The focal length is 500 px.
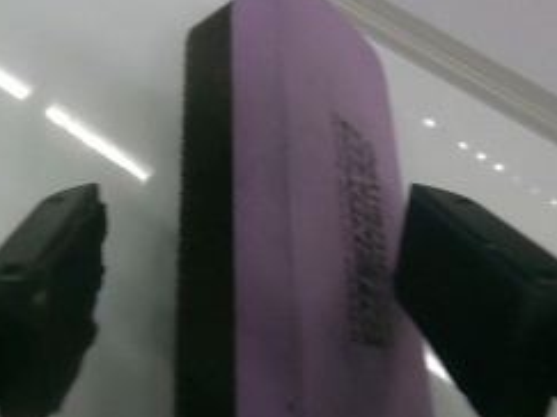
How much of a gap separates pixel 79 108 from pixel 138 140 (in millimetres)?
19

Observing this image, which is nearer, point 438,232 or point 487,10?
point 438,232

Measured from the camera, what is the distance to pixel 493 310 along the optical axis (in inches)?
2.95

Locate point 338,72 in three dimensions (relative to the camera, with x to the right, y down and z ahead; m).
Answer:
(0.012, -0.028, 0.102)

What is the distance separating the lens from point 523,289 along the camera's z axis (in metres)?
0.070

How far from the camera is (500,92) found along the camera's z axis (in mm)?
177

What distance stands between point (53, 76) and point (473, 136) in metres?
0.130

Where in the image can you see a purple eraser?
[301,205]

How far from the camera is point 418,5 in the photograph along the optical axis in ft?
0.647

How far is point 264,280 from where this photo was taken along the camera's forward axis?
92 millimetres

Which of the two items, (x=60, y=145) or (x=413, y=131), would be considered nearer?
(x=60, y=145)

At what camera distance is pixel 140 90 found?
0.463 feet

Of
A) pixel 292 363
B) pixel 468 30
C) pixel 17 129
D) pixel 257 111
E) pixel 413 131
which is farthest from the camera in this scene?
pixel 468 30

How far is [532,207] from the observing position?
0.164 metres

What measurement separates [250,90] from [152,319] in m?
0.060

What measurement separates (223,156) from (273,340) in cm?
3.8

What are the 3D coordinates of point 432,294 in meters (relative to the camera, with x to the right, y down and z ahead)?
(0.025, 0.014, 0.089)

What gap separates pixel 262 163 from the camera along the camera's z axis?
0.099 metres
